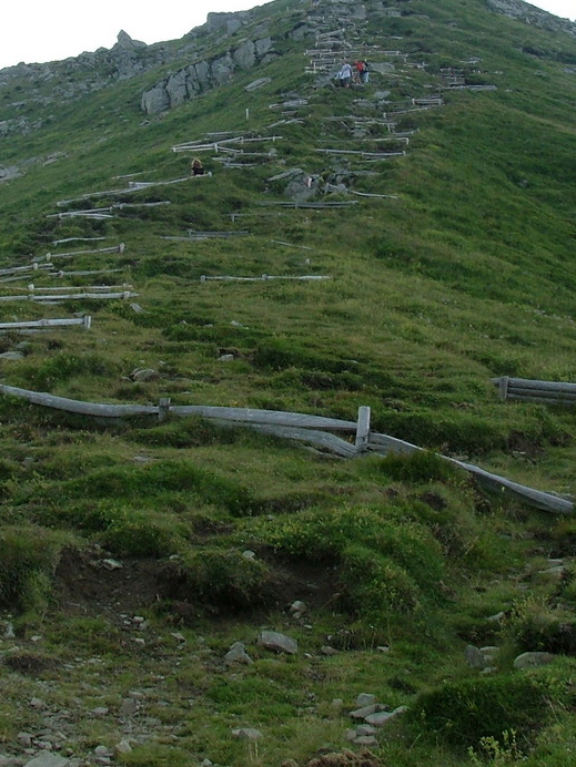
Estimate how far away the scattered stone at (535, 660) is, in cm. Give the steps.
Opposite edges: (512, 663), (552, 656)
Real size: about 40.8 cm
Apparent size = sqrt((552 - 512)^2 + (663 - 656)^2) = 41 px
Focal length: about 1090 px
Distance from the camera = focal length * real size / apparent size = 1090 * 40.8 / 41 = 1084.7 cm
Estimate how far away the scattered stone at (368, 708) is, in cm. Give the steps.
Opposite edges: (351, 717), (383, 704)
Real size: about 33.4 cm
Apparent size = sqrt((383 - 351)^2 + (717 - 704)^2) = 35 px
Distance from the camera = focal length * real size / apparent size = 1090 * 33.4 / 35 = 1040.2 cm
